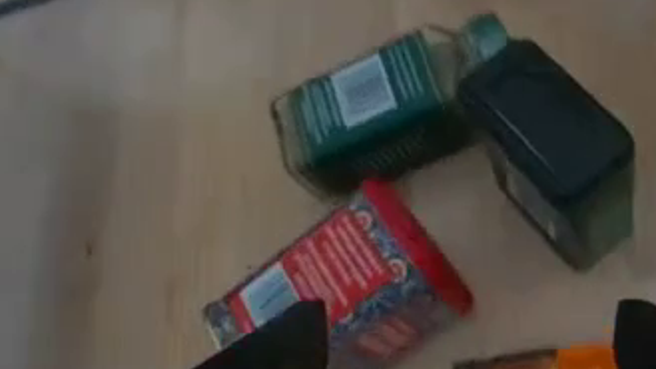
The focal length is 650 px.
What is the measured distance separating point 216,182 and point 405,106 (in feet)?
0.41

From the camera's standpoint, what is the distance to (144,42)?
40.9 cm

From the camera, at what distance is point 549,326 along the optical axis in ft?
0.81

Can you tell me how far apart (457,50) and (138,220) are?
7.59 inches

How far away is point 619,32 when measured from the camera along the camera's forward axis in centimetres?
28.1

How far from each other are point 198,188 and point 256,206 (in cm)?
3.8

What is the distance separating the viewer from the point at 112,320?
33.8cm

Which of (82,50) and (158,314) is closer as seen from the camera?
(158,314)

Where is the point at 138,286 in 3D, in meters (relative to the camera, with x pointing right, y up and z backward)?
(-0.094, -0.052, -0.340)

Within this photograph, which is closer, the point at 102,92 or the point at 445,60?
the point at 445,60

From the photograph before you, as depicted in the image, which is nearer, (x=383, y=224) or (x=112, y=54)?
(x=383, y=224)

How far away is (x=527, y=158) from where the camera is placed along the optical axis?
191 millimetres

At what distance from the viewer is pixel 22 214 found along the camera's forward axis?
39.6 cm

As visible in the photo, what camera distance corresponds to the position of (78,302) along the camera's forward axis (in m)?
0.35

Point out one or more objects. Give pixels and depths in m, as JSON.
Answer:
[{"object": "dark box", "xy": [549, 150], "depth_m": 0.188}, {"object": "green-labelled jar", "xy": [367, 102], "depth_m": 0.270}, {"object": "red tin", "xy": [337, 286], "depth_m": 0.219}]

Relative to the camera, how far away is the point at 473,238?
0.27 meters

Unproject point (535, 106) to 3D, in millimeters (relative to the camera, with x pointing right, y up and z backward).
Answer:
(64, 24, -195)

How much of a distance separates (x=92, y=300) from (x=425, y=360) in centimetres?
18.3
